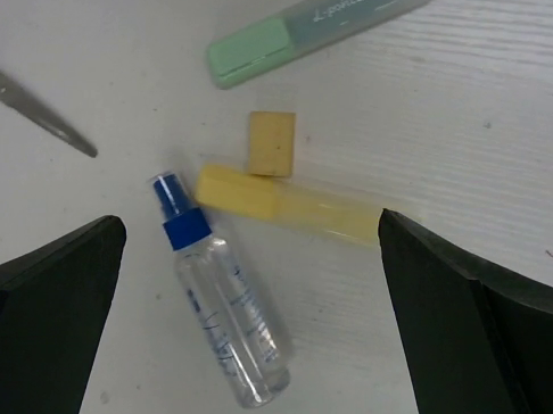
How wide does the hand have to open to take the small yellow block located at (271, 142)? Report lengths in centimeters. 2.3 cm.
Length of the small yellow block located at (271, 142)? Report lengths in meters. 0.033 m.
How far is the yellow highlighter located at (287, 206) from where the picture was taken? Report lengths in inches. 9.0 in.
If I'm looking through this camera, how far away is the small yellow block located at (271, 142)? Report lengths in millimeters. 228 mm.
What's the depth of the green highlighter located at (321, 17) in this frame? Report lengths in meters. 0.215 m.
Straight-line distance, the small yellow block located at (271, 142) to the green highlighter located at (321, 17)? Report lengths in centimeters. 6.5 cm.
